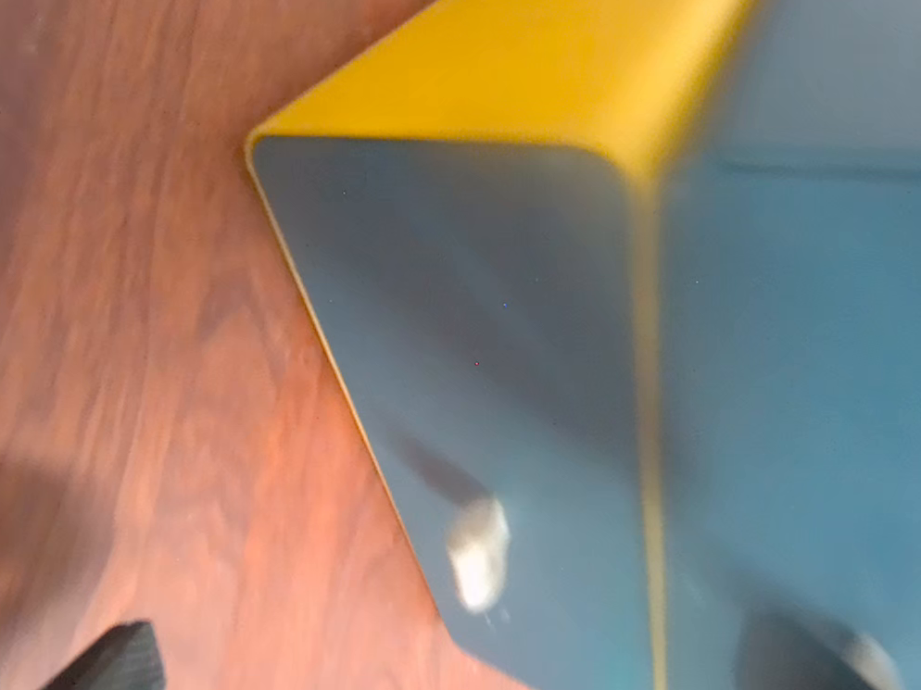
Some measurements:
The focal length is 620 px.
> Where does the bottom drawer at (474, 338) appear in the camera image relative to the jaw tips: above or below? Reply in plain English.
The bottom drawer at (474, 338) appears above the jaw tips in the camera image.
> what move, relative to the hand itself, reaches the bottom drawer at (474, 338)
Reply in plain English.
To get to the bottom drawer at (474, 338): 0.3 cm to the right, 3.1 cm up and 3.0 cm forward.
